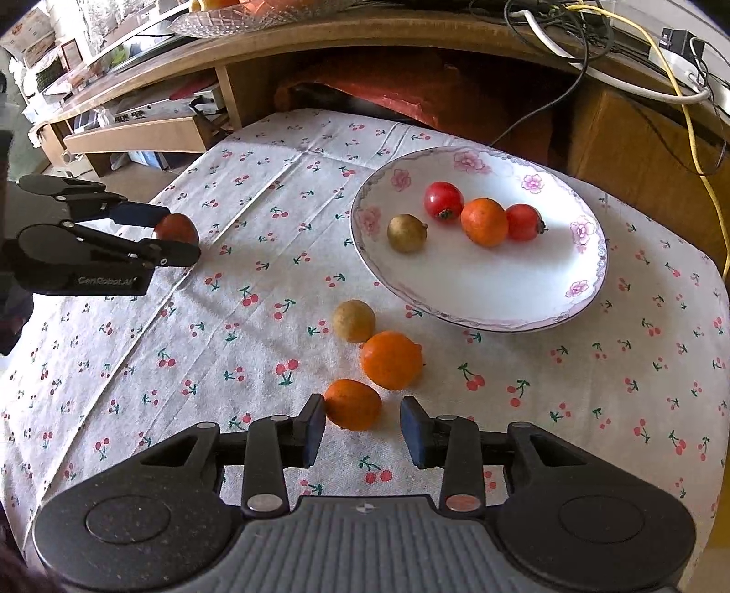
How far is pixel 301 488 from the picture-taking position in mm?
163

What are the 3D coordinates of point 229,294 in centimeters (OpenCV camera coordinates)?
(-10.0, -2.0, 23.2)

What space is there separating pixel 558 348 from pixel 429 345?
85mm

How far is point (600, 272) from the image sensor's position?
17.6cm

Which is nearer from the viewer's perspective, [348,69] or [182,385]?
[182,385]

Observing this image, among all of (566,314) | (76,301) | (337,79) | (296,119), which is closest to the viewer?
(566,314)

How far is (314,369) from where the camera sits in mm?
200

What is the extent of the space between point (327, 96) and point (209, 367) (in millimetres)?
347

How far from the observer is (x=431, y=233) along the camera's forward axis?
0.782 ft

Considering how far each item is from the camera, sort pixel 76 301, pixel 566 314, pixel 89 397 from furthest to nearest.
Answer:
pixel 76 301 > pixel 89 397 > pixel 566 314

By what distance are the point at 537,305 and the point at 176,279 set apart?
10.50 inches

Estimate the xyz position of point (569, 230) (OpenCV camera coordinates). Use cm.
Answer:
(15.5, -7.0, 21.8)

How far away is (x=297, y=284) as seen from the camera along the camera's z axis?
0.234m

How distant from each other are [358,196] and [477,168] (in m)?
0.115

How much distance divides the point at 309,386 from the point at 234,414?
5.0cm

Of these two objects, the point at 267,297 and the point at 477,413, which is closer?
the point at 477,413

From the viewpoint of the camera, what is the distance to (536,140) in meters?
0.341

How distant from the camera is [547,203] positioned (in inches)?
9.28

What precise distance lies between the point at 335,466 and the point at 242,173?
0.969 ft

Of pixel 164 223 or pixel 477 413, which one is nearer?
pixel 477 413

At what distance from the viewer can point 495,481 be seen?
0.499ft

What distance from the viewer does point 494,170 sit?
25.7cm

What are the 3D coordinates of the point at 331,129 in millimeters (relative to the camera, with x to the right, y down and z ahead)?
(-40, -219, 342)
